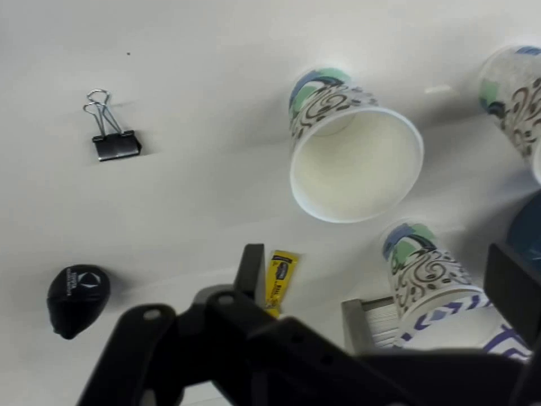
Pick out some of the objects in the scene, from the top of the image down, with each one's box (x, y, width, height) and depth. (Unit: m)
black binder clip: [83, 89, 59, 73], 0.340 m
patterned paper cup: [380, 221, 102, 97], 0.380 m

